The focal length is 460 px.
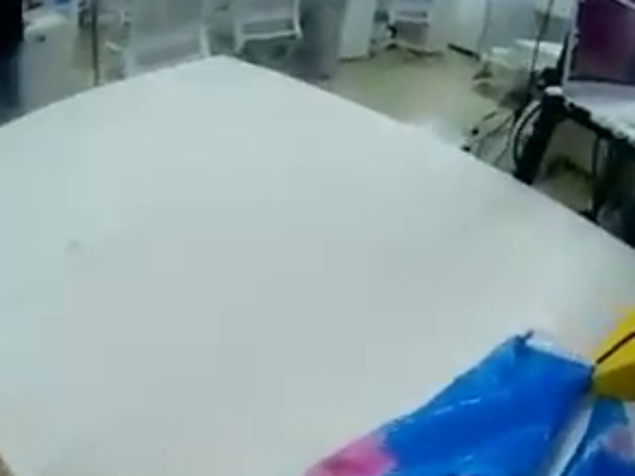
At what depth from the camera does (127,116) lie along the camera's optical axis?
705mm

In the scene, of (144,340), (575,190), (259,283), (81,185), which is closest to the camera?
(144,340)

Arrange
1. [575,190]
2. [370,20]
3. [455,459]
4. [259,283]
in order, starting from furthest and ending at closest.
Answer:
[370,20] > [575,190] > [259,283] > [455,459]

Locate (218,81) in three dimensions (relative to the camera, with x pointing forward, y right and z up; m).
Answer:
(0.842, -0.201, 0.304)

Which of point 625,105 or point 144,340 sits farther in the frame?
point 625,105

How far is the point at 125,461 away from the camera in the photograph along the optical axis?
24.2 cm

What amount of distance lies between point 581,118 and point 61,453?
0.664 meters

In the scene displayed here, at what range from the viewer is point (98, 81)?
7.748ft

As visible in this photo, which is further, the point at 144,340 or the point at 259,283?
the point at 259,283

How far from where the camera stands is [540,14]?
361.2 cm

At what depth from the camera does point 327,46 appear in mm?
3405

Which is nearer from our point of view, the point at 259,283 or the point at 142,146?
the point at 259,283

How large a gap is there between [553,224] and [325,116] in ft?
1.226

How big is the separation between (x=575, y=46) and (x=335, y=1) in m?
3.106

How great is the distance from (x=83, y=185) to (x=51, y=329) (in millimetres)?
242

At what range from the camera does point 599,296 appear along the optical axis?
14.71 inches

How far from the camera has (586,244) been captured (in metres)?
0.445

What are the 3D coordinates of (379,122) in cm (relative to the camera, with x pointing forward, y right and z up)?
(67.6, 8.5, 17.5)

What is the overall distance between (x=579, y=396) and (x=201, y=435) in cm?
21.7

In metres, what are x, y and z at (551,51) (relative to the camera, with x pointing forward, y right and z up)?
(1.837, 1.006, 0.939)

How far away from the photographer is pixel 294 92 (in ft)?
2.565

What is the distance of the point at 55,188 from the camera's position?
521 mm

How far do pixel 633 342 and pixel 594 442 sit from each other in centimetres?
4.4
